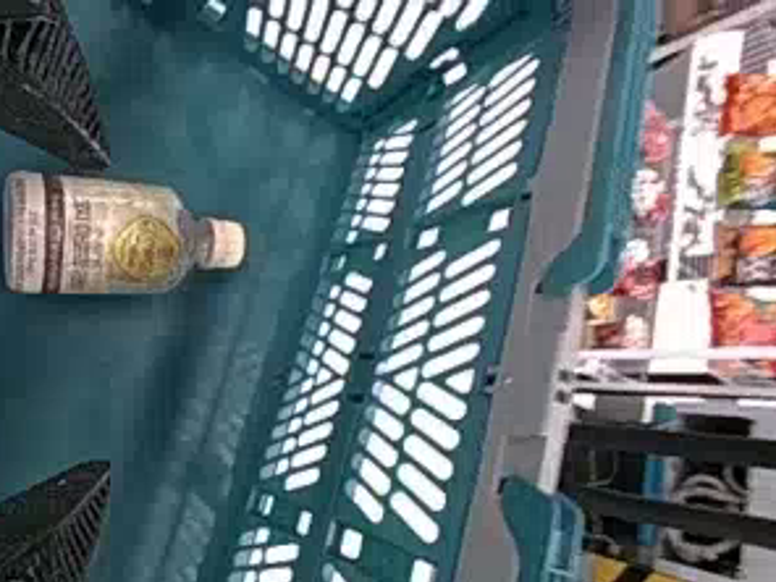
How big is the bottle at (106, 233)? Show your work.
True span ≈ 13.2 cm
Opposite edges: (6, 233), (242, 233)
Span in the image = 242 - 6 = 236 px
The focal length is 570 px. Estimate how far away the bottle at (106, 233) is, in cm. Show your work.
Depth = focal length * true span / span in the image = 570 * 13.2 / 236 = 31.9 cm
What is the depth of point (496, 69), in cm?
32.7
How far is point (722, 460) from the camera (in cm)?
104.6
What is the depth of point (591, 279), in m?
0.224
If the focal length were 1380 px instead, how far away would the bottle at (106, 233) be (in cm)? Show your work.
Depth = focal length * true span / span in the image = 1380 * 13.2 / 236 = 77.2 cm
